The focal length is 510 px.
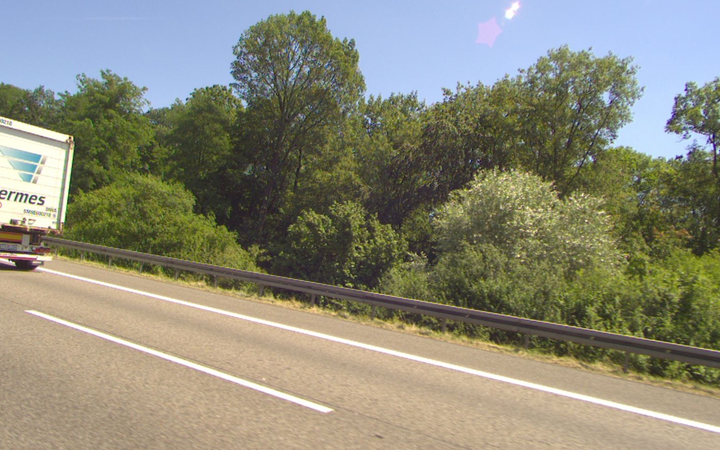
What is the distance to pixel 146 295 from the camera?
41.6 feet

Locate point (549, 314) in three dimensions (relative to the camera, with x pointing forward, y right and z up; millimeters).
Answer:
(13805, 5154, -2344)

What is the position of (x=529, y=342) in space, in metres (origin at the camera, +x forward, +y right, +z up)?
(11.33, 3.81, -2.55)

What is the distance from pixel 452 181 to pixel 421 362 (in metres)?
35.6

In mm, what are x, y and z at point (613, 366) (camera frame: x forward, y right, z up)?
(10657, 5326, -2883)

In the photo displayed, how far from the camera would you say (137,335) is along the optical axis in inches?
289

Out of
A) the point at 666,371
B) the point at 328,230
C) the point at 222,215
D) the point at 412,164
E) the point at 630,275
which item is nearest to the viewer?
the point at 666,371

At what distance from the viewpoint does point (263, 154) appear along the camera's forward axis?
50138 mm

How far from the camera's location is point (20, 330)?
6618 mm

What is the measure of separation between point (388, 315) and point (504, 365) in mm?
6988

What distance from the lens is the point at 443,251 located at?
19456 millimetres

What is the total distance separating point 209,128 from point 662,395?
50739 millimetres

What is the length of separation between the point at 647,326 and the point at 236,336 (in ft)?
37.3

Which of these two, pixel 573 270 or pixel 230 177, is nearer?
pixel 573 270

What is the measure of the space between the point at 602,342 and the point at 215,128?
166 ft

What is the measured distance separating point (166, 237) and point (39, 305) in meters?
14.6

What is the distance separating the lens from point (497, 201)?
17790 mm

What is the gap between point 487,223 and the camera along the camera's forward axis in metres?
17.7

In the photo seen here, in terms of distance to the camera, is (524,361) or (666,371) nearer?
(524,361)

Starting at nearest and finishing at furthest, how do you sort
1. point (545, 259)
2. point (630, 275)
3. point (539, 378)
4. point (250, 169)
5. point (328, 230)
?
point (539, 378), point (630, 275), point (545, 259), point (328, 230), point (250, 169)

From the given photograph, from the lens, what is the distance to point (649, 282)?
13.2 meters

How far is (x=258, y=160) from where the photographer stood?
5456 cm
